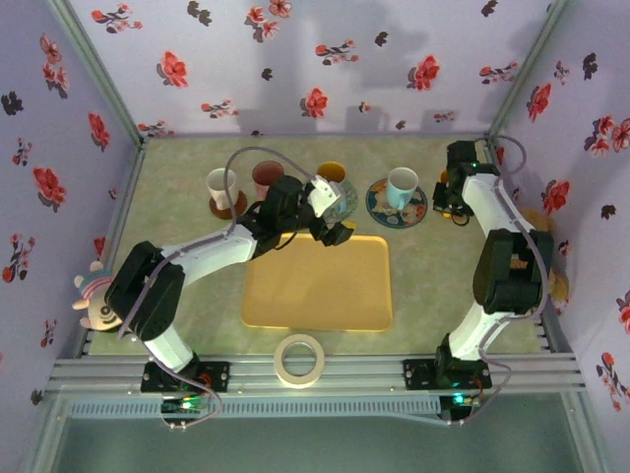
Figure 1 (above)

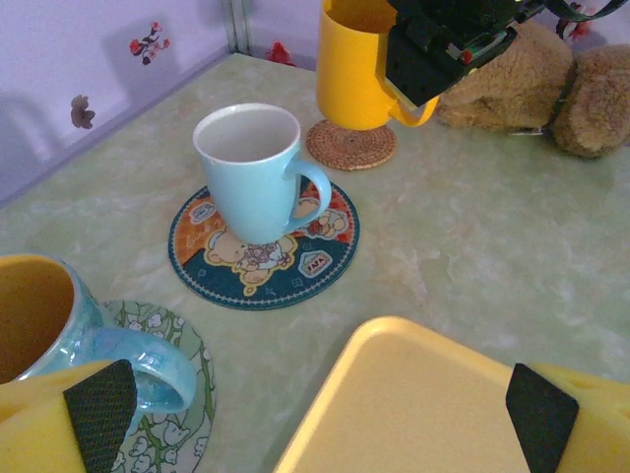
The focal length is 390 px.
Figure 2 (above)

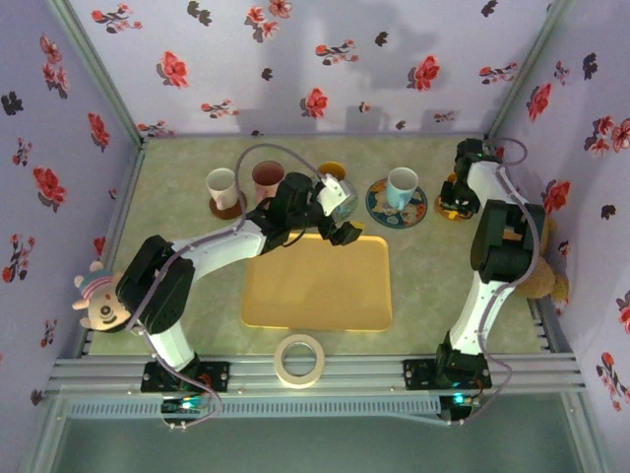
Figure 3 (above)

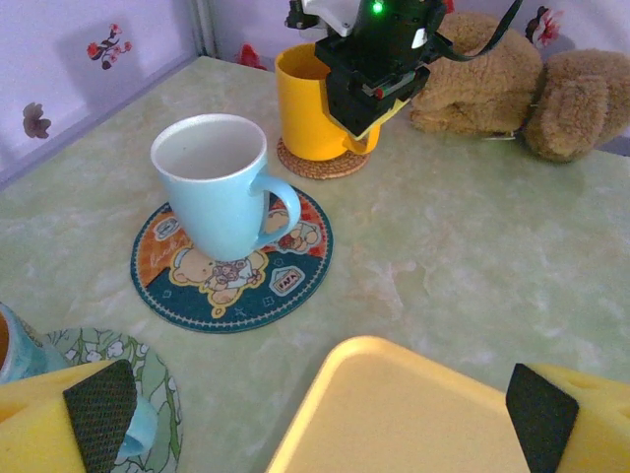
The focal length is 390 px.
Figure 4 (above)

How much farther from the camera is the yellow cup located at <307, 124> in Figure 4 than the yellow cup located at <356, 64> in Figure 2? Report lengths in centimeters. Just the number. 7
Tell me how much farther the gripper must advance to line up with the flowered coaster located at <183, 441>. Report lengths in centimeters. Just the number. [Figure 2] 8
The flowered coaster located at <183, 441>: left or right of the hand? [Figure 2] left
